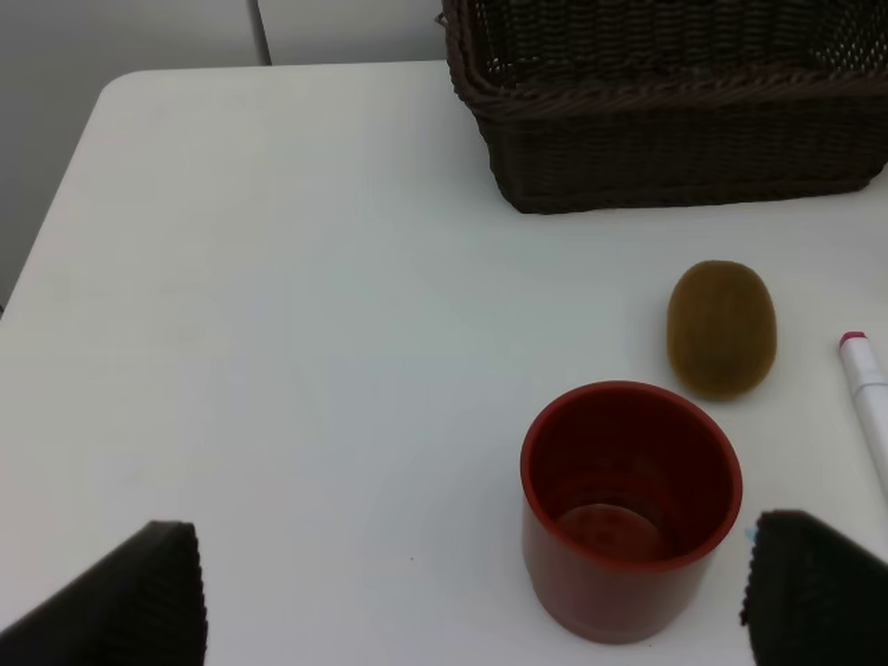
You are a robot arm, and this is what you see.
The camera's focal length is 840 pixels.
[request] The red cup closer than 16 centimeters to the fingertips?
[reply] no
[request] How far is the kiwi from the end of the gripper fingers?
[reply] My estimate: 34.6 centimeters.
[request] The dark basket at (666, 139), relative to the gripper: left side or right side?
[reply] I'm going with right.
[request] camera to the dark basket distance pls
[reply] Roughly 48.8 centimeters from the viewpoint.
